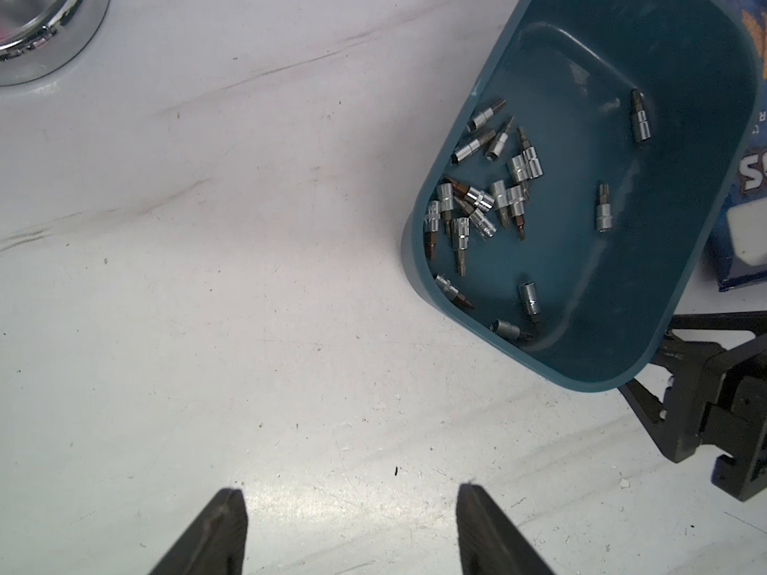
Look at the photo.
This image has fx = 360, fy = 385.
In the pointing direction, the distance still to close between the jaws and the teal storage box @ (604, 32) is 25.7 centimetres.
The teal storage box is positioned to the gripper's right.
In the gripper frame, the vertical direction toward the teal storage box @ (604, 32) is up.
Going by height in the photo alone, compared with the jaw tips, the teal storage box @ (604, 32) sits higher.
